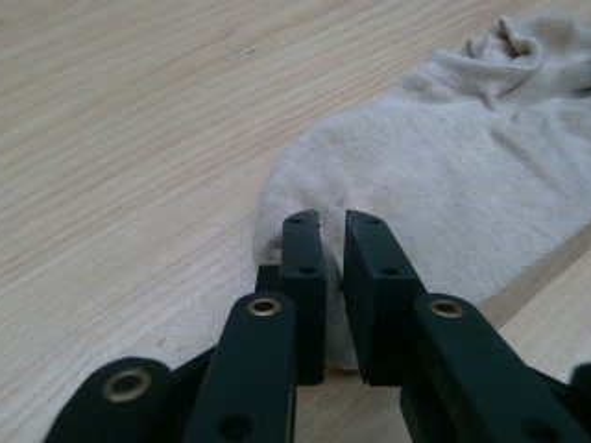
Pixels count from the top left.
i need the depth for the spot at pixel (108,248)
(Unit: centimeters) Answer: 13.6 cm
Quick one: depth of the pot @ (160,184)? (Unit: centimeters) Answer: pot not found
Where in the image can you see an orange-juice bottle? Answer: can't see any orange-juice bottle
